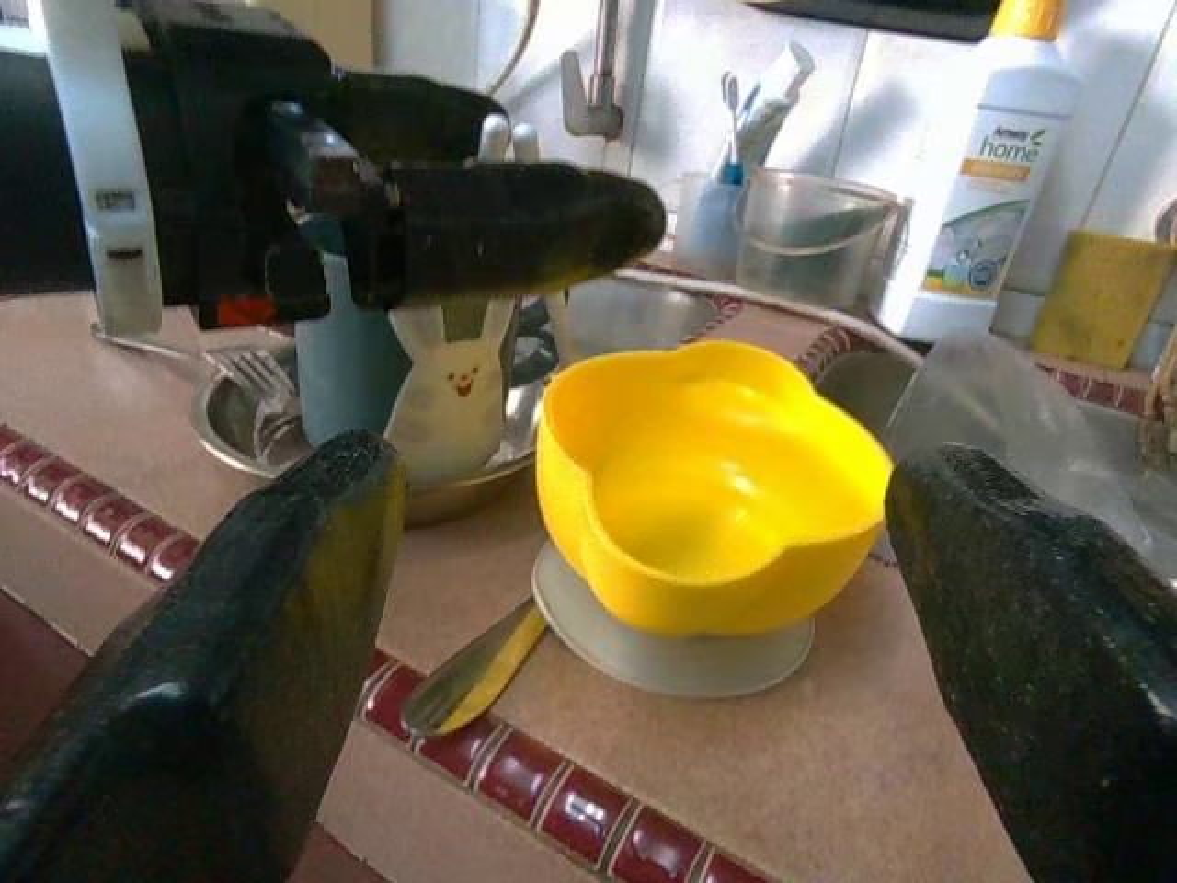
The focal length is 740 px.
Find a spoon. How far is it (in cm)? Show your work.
Position in the image: (477, 668)
Edges: (411, 733), (543, 619)
Size in the image = sqrt((543 - 411)^2 + (733 - 619)^2) = 174 px
Real size ≈ 5.5 cm
Distance = focal length * real size / size in the image = 740 * 5.5 / 174 = 23.4 cm
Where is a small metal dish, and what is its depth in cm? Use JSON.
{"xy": [460, 484], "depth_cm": 26.0}
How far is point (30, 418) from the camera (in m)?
0.324
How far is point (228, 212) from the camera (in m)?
0.138
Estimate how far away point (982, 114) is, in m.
0.477
